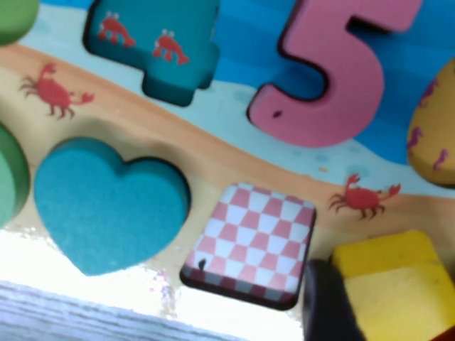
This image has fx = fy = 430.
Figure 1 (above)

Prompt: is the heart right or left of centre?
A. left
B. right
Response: A. left

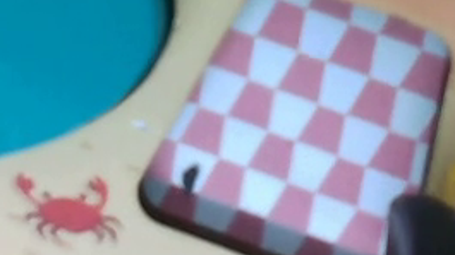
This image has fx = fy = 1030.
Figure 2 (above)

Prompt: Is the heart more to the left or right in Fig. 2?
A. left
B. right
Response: A. left

